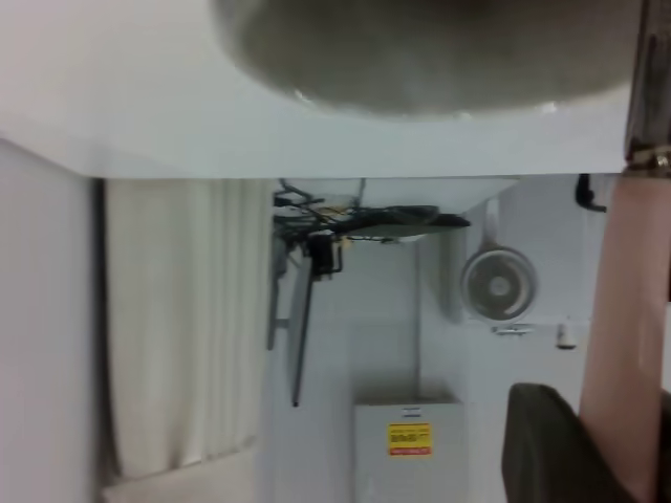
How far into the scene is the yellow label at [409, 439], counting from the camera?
2276mm

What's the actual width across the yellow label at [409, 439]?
152mm

